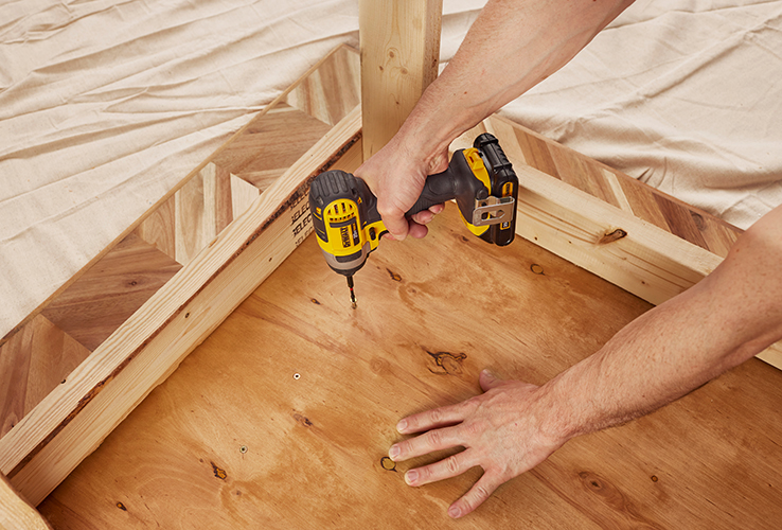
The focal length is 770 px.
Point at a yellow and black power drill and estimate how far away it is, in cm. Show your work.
Pixel: (458, 181)
Edge pixels: (316, 228), (517, 181)
Apparent size = √((517 − 316)² + (228 − 181)²) = 206 px
Real size ≈ 20.0 cm
Depth = focal length × real size ÷ apparent size = 770 × 20.0 ÷ 206 = 74.8 cm
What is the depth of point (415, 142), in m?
0.73
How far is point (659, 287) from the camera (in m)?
0.85
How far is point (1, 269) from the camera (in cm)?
85.8
